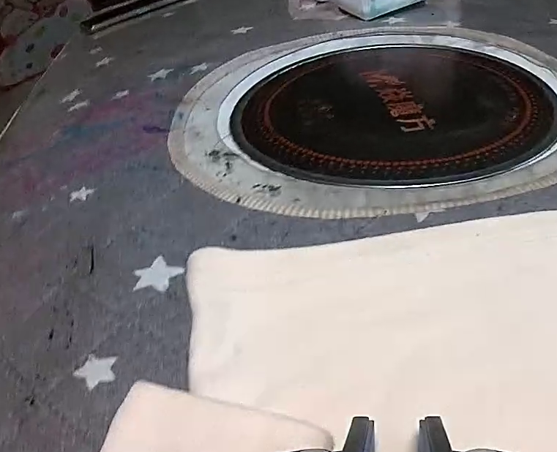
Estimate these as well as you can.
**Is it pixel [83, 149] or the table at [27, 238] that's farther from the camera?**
Pixel [83, 149]

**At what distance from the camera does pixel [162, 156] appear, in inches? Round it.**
Around 14 inches

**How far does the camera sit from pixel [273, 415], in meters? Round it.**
Around 0.17 meters

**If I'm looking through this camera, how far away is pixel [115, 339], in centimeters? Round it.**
Around 23 centimeters

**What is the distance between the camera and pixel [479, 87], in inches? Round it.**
Around 15 inches

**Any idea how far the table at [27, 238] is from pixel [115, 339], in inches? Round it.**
Around 5 inches

